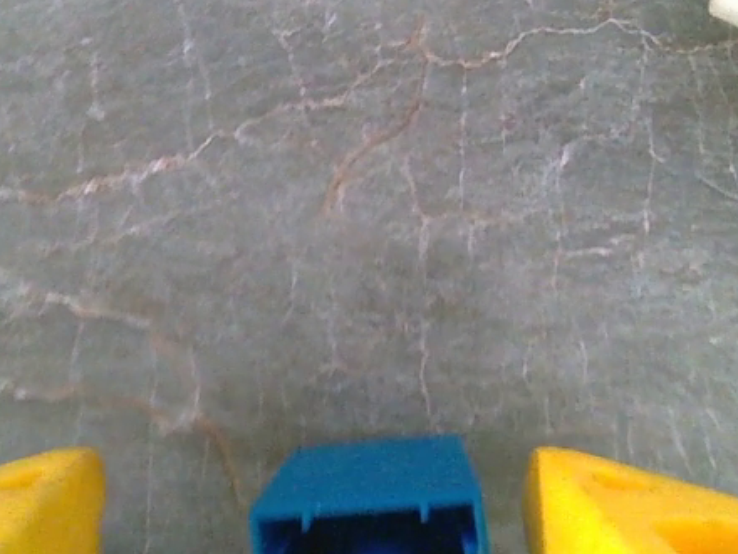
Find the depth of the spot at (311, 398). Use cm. 13.3
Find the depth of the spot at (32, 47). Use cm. 13.9
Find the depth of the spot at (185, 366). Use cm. 13.5
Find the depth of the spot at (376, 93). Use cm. 13.5
